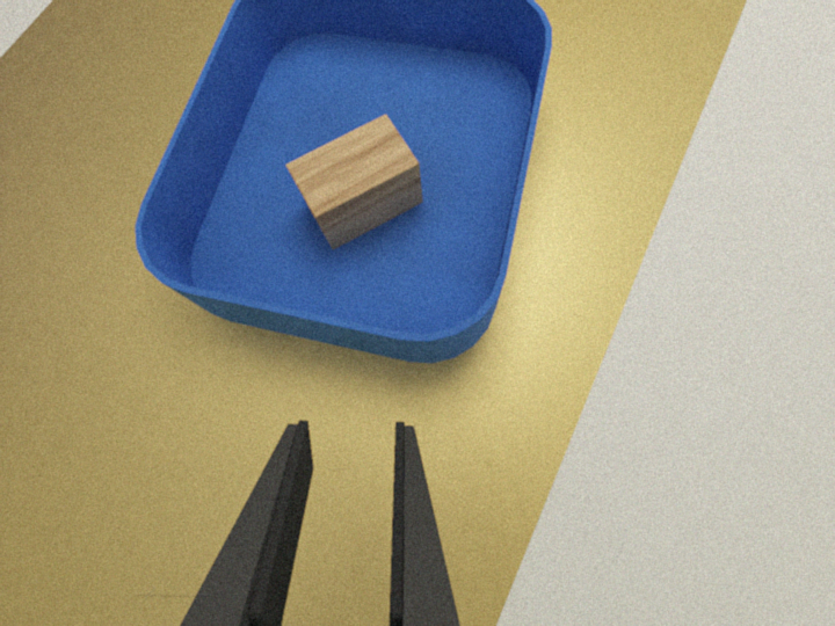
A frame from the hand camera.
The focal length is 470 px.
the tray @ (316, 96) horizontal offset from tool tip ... left: 4.1 centimeters
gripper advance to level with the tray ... 22.7 centimeters
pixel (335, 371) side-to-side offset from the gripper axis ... left: 2.3 centimeters
